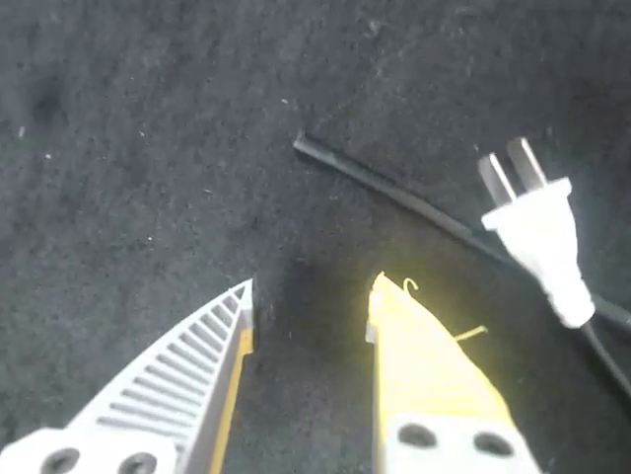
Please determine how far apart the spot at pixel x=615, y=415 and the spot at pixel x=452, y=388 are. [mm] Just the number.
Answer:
92
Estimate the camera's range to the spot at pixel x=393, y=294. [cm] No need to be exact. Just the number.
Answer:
11
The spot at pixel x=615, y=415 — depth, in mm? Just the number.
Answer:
134
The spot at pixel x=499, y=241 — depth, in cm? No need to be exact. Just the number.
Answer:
13
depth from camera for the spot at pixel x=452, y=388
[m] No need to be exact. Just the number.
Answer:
0.08
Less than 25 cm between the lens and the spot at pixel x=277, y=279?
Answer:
yes
